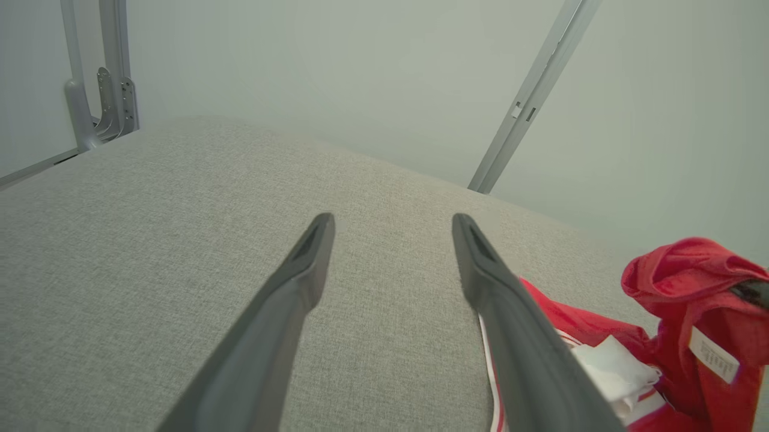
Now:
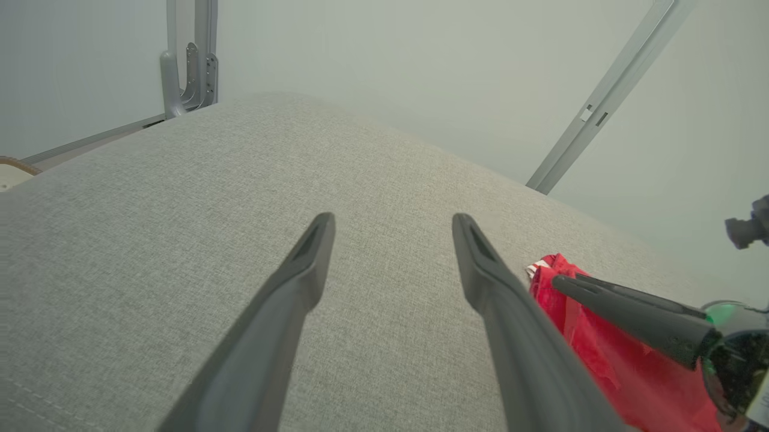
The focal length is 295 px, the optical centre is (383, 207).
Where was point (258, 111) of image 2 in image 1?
[166, 142]
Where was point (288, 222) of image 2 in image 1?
[191, 271]
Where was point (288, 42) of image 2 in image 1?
[210, 60]
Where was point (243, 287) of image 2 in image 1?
[131, 360]
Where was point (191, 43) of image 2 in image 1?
[102, 68]
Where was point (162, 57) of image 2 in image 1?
[67, 87]
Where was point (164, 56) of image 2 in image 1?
[69, 85]
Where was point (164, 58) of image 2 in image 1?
[70, 87]
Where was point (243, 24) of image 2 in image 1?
[158, 43]
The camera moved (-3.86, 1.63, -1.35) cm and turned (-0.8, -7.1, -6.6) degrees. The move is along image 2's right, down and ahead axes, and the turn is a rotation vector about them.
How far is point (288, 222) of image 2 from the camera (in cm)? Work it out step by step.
In image 1: (191, 271)
Lens distortion: small
Without the rotation = (191, 271) rotated by (0.8, 7.1, 6.6) degrees = (234, 244)
Shift in x = 234 − 288 = -54 px
Pixels from centre = 234 − 383 = -149 px
Depth = (focal length × move right − pixels from centre × move ahead) / shift = (295 × (-3.86) − (-149) × (-1.35)) / (-54) = (-1138.7 − 201.15) / (-54) = -1339.85 / (-54) = 24.8 cm
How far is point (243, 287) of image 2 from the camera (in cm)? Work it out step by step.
In image 1: (131, 360)
Lens distortion: too large to triangulate
Depth ≈ 19.0 cm
